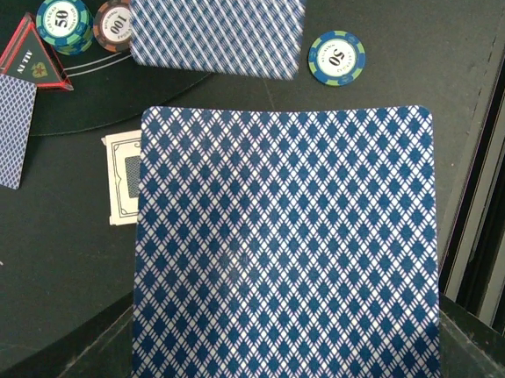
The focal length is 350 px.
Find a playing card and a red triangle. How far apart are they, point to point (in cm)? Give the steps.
Playing card: pixel (16, 91), depth ≈ 26.0 cm
Red triangle: pixel (28, 59), depth ≈ 26.5 cm
Offset across the image ≈ 2.7 cm
Depth offset = 26.5 − 26.0 = 0.5 cm
Distance = √(offset across the image² + depth offset²) = √(2.7² + 0.5²) = 2.7 cm
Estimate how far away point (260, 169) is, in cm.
7.2
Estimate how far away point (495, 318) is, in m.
0.229
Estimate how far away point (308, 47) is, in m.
0.249
